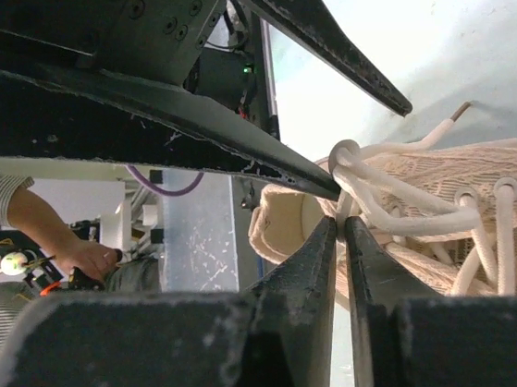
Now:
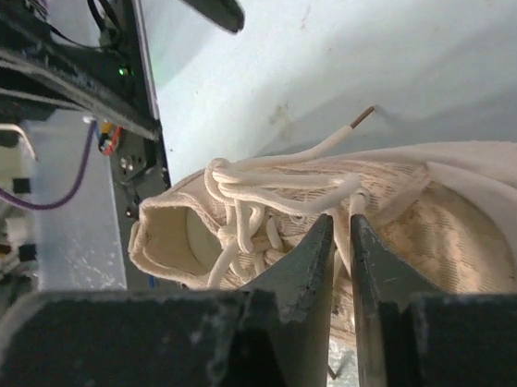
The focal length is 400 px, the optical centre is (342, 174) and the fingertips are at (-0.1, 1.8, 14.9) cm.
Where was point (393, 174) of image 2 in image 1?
out of view
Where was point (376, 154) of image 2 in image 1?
out of view
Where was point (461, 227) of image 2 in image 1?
out of view
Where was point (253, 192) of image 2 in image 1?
[378, 180]
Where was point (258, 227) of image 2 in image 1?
[379, 217]
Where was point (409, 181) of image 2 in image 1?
out of view
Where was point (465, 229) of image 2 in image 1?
out of view
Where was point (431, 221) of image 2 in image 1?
out of view
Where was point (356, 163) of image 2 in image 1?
[504, 149]
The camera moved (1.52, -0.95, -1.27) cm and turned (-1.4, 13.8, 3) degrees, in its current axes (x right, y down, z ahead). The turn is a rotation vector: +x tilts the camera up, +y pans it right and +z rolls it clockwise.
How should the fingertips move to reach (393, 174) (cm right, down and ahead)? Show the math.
Same point in image 1: out of view, so can't triangulate
Depth ≈ 15.1 cm
Right of the camera = (x − centre x) × depth ÷ focal length = (393 − 342) × 15.1 ÷ 400 = 1.9 cm
Down from the camera = (y − centre y) × depth ÷ focal length = (174 − 174) × 15.1 ÷ 400 = 0.0 cm
From the fingertips = (right, down, depth) − fingertips = (1.9, 0.0, 15.1) − (-0.1, 1.8, 14.9) = (2.0, -1.8, 0.2) cm
Between the fingers? maybe
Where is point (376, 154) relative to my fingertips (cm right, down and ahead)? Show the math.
Same point in image 1: out of view, so can't triangulate
Depth ≈ 16.4 cm
Right of the camera = (x − centre x) × depth ÷ focal length = (376 − 342) × 16.4 ÷ 400 = 1.4 cm
Down from the camera = (y − centre y) × depth ÷ focal length = (154 − 174) × 16.4 ÷ 400 = -0.8 cm
From the fingertips = (right, down, depth) − fingertips = (1.4, -0.8, 16.4) − (-0.1, 1.8, 14.9) = (1.5, -2.6, 1.5) cm
Between the fingers? no
